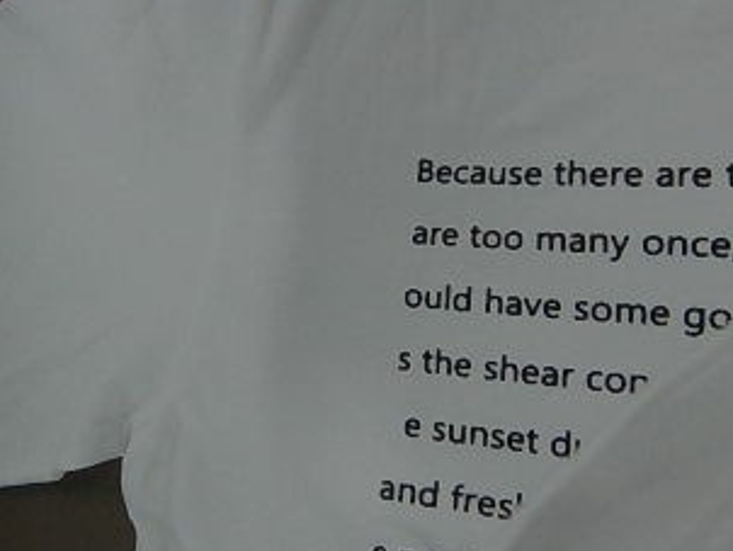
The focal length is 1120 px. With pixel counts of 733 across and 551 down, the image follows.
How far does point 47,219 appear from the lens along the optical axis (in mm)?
469

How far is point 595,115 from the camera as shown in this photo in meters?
0.385

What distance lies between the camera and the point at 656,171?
377mm

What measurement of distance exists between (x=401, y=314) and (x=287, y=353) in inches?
1.85

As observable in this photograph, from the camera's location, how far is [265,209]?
1.409 ft

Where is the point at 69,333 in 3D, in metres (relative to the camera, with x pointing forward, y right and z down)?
(0.461, -0.123, 0.024)

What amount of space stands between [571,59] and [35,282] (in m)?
0.239

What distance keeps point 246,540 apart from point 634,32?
0.228 m

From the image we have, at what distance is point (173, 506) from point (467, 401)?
0.124m

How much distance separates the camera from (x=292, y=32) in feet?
1.410

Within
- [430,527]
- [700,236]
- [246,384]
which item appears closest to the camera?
[700,236]

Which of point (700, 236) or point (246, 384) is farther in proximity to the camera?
point (246, 384)

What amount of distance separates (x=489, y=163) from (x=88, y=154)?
6.80 inches

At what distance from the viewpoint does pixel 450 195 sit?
40.3 centimetres

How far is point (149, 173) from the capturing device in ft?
1.480

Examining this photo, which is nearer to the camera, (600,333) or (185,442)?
(600,333)

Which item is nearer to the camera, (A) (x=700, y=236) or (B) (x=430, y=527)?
(A) (x=700, y=236)

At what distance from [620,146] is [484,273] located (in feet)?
0.206

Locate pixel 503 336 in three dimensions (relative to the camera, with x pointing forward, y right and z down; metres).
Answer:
(0.393, 0.046, 0.020)

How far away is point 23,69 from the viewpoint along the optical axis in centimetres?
47.8

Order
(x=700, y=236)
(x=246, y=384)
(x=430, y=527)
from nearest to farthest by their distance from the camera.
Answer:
(x=700, y=236)
(x=430, y=527)
(x=246, y=384)

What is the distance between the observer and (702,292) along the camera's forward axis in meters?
0.370

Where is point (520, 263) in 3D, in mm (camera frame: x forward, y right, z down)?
(392, 53, -4)
